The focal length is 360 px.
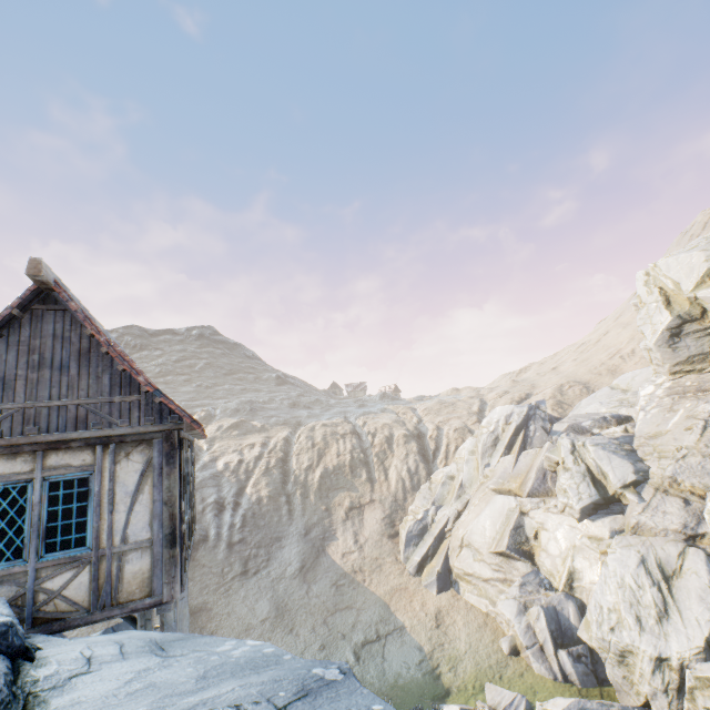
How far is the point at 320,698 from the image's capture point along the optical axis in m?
3.30

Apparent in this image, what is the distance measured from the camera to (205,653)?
4539 millimetres

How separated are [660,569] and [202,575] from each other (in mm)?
27181

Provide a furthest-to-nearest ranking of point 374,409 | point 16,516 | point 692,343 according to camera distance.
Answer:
point 374,409
point 692,343
point 16,516

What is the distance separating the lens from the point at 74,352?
659cm

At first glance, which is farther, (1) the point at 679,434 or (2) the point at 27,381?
(1) the point at 679,434

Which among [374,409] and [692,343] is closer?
[692,343]

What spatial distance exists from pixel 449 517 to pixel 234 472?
2348 centimetres

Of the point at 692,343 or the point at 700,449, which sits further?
the point at 692,343

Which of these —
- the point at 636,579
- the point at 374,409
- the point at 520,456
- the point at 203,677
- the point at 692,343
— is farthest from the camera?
the point at 374,409

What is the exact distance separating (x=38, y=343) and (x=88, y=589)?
4.37 m

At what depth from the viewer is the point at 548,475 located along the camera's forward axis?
958 inches

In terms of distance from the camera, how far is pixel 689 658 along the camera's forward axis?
41.9ft

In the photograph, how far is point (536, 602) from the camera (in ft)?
60.6

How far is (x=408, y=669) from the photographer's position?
57.7 ft

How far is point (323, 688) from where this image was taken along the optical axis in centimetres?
343

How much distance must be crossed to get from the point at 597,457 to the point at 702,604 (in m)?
8.65

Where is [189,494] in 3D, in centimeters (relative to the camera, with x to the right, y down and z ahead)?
(-432, 362, 924)

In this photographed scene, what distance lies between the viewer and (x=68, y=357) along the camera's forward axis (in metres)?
6.54

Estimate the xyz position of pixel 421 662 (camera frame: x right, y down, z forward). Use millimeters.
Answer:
(3324, 15501, 17875)

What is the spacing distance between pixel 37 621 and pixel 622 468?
82.9 feet

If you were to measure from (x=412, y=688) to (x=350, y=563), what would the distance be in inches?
423

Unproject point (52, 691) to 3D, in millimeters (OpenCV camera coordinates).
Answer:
(-3385, 3770, 3975)
